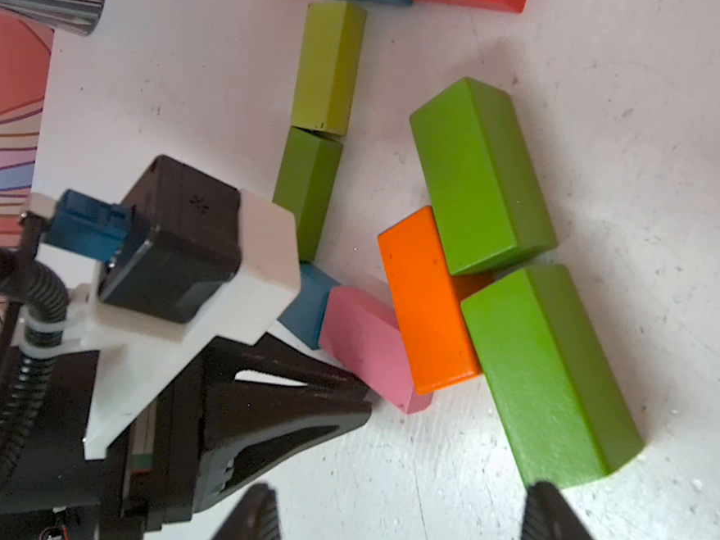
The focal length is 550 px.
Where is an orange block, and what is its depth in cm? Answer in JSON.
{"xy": [428, 293], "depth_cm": 20.4}
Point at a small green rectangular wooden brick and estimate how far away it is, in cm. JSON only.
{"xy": [336, 20], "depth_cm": 27.1}
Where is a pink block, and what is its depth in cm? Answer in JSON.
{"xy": [363, 341], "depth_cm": 24.3}
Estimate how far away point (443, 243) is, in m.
0.198
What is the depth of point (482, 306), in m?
0.186
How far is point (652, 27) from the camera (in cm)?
18.3
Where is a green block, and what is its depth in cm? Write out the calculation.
Location: (565, 416)
Endpoints: (495, 400), (604, 355)
Apparent size = sqrt((604 - 495)^2 + (400 - 355)^2) = 118 px
Physical size: about 3.8 cm
Depth = focal length * physical size / apparent size = 550 * 3.8 / 118 = 17.7 cm
